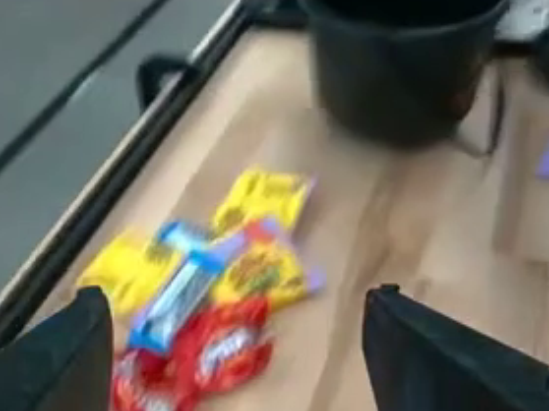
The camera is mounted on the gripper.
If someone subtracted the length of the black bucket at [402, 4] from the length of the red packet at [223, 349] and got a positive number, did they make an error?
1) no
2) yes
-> 2) yes
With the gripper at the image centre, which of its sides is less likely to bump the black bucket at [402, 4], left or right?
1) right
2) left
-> 2) left
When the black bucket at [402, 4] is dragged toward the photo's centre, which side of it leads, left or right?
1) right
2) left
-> 2) left
